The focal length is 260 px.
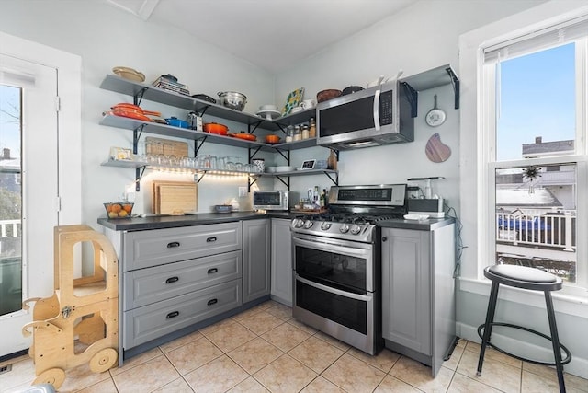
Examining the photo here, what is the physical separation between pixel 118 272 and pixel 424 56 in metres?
2.95

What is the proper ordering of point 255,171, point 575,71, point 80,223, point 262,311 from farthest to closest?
point 255,171 > point 262,311 > point 80,223 > point 575,71

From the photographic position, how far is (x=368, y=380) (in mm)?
1617

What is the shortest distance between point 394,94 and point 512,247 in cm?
147

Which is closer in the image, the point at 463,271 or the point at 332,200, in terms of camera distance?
the point at 463,271

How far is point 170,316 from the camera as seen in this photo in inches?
79.1

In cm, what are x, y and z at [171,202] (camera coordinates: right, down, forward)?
(-119, 5, 252)

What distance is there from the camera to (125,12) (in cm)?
235

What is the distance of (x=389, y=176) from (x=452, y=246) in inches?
31.8

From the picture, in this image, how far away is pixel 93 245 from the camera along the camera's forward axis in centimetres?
211

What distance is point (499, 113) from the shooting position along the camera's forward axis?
6.63 ft

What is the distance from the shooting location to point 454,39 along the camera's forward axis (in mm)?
2111

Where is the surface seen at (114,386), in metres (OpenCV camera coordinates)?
(-1.08, 1.14, 1.57)

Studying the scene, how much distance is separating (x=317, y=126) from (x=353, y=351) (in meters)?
1.94

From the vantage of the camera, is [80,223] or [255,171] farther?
[255,171]

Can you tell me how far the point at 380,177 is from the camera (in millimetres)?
2533

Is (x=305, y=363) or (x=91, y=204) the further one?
(x=91, y=204)

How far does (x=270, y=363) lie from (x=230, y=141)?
2.13 m

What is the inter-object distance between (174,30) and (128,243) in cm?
219

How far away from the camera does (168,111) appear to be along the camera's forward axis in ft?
8.58

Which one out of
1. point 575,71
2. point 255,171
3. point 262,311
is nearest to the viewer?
point 575,71

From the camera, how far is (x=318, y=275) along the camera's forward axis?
2143mm

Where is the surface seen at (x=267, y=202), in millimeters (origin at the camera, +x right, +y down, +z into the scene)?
(-302, 74, 3008)
